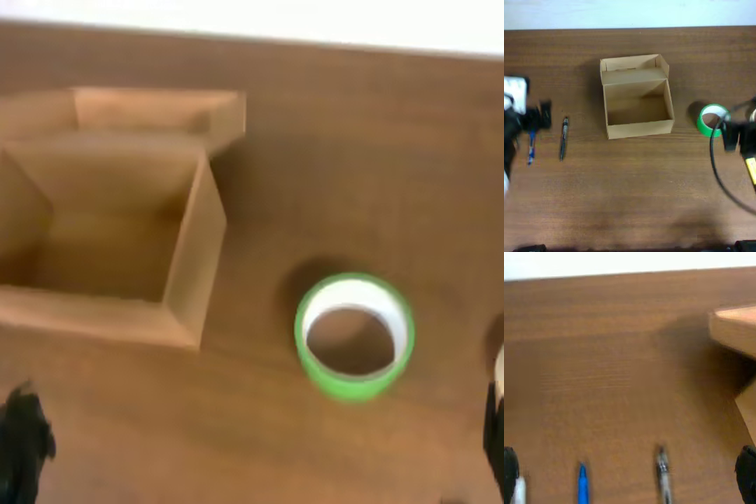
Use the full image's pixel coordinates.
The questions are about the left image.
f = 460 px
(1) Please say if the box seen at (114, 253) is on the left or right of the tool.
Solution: left
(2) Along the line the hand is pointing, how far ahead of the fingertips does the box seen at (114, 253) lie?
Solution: 34.1cm
